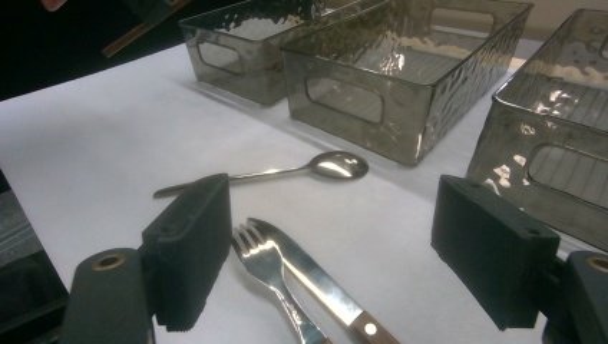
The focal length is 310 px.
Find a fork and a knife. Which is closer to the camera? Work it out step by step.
Fork: pixel (258, 252), depth ≈ 19.5 cm
Knife: pixel (362, 326), depth ≈ 16.7 cm
Compare the depths: 16.7 < 19.5
Closer: knife
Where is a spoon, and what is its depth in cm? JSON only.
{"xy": [339, 165], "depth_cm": 27.8}
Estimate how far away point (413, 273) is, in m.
0.197
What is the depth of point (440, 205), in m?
0.100
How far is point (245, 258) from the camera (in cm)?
19.3
